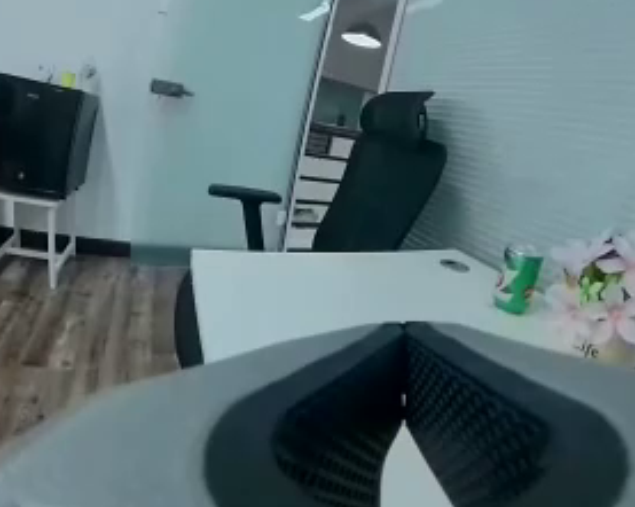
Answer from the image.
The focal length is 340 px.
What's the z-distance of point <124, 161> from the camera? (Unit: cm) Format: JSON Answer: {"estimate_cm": 187.4}
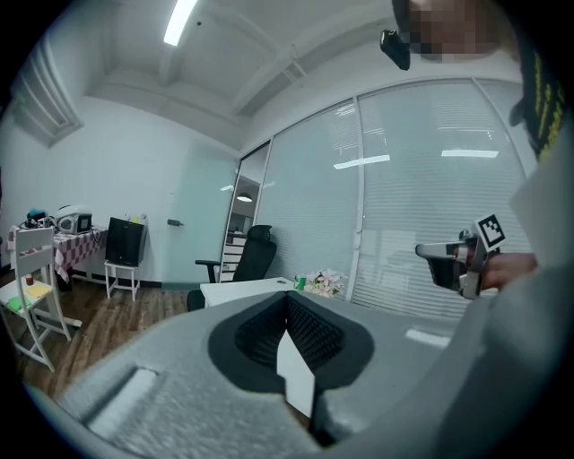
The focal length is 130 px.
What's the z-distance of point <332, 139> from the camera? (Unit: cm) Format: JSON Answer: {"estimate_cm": 100.6}
